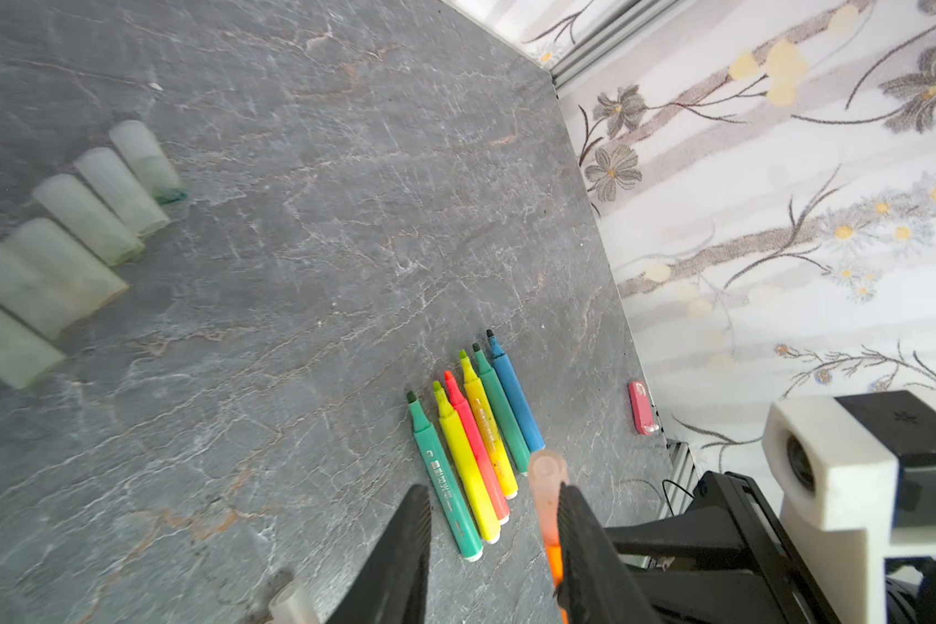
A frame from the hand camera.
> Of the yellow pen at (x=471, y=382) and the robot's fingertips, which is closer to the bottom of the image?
The robot's fingertips.
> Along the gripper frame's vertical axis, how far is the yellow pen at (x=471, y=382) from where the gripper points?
Down 11.4 cm.
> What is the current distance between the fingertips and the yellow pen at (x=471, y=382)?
Roughly 21.4 cm.
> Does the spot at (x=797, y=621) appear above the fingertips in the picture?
No.
